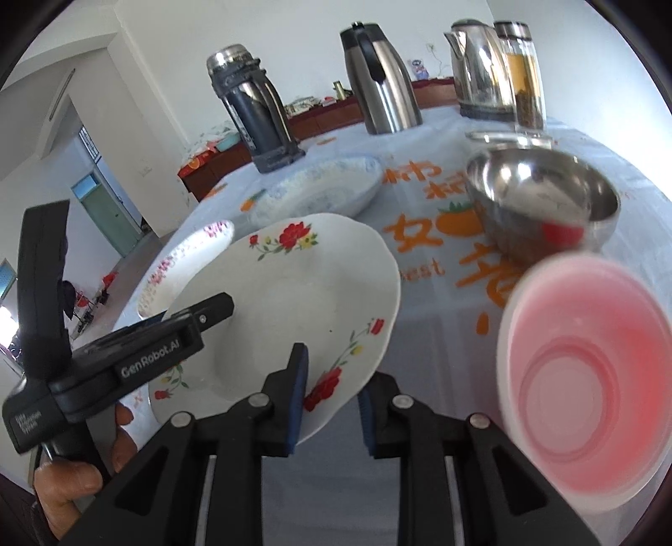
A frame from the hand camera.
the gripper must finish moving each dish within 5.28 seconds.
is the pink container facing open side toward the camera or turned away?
its open side is facing the camera.
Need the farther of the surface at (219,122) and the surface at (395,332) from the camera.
the surface at (219,122)
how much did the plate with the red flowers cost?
can't tell from the photo
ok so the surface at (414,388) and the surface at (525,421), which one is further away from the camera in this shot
the surface at (414,388)
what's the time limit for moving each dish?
5.28 seconds
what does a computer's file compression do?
it encodes data so that it usually takes up less storage space.
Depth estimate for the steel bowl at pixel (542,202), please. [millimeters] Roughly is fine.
135 mm
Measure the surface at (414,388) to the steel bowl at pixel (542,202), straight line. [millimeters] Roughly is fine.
164 mm
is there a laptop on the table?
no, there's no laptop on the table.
